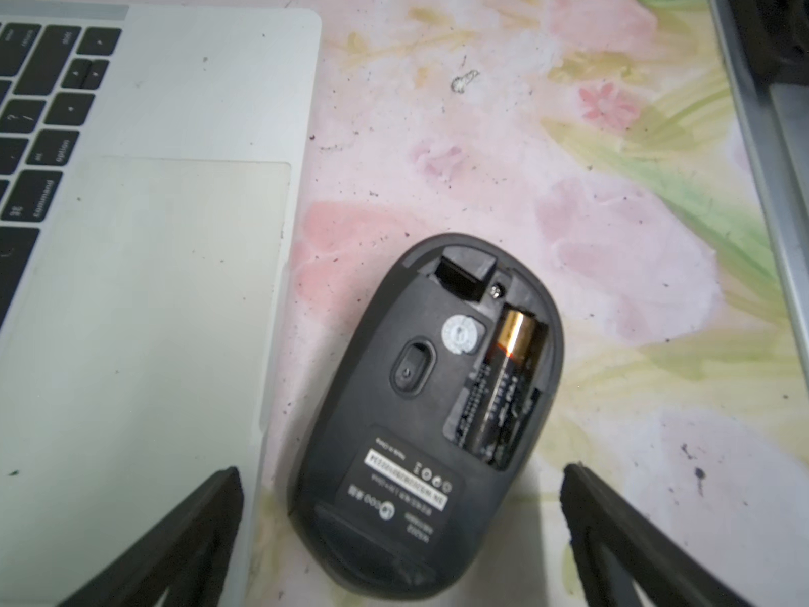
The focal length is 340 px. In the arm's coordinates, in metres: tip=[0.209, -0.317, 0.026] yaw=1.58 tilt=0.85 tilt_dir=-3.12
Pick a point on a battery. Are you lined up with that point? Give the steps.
Battery: pixel (505, 378)
Going straight down, the gripper lands at: (401, 488)
Gap right in the image ≈ 0.029 m
Gap up in the image ≈ 0.026 m
Image right, in the arm's axes = (cos(yaw), sin(yaw)) = (cos(1.58), sin(1.58)) = (-0.009, 1.000)
Image up, in the arm's axes = (-sin(yaw), cos(yaw)) = (-1.000, -0.009)
Move = gap right × image right + gap up × image up = 0.029 × (-0.009, 1.000) + 0.026 × (-1.000, -0.009) = (-0.026, 0.029) m
Goal = tip + move = (0.209, -0.317) + (-0.026, 0.029) = (0.183, -0.288) m
Length of the move = √((-0.026)² + 0.029²) = 0.039 m
Lined up (within 0.02 m)? 0.039 ≥ 0.02, so no
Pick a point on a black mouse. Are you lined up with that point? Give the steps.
Black mouse: pixel (421, 394)
Going straight down, the gripper lands at: (401, 488)
Gap right in the image ≈ 0.005 m
Gap up in the image ≈ 0.022 m
Image right, in the arm's axes = (cos(yaw), sin(yaw)) = (cos(1.58), sin(1.58)) = (-0.009, 1.000)
Image up, in the arm's axes = (-sin(yaw), cos(yaw)) = (-1.000, -0.009)
Move = gap right × image right + gap up × image up = 0.005 × (-0.009, 1.000) + 0.022 × (-1.000, -0.009) = (-0.022, 0.005) m
Goal = tip + move = (0.209, -0.317) + (-0.022, 0.005) = (0.187, -0.312) m
Length of the move = √((-0.022)² + 0.005²) = 0.023 m
Lined up (within 0.02 m)? 0.023 ≥ 0.02, so no
